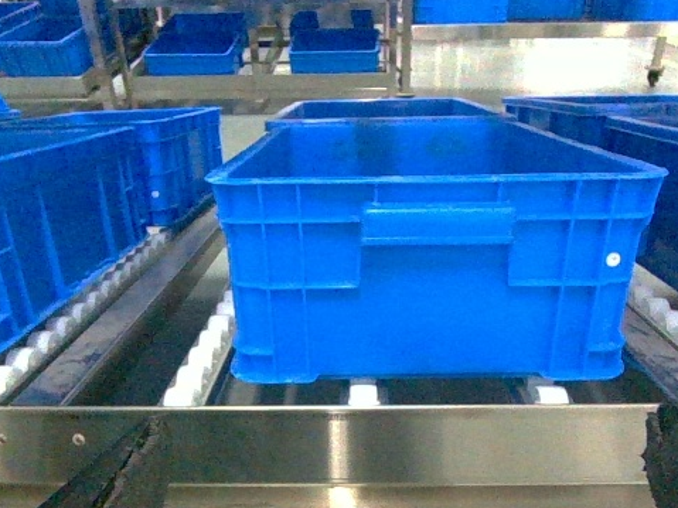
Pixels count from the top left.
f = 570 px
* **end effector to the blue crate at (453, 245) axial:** 29.6 cm
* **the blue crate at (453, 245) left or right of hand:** Right
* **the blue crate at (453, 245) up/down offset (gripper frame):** Down by 8.4 cm
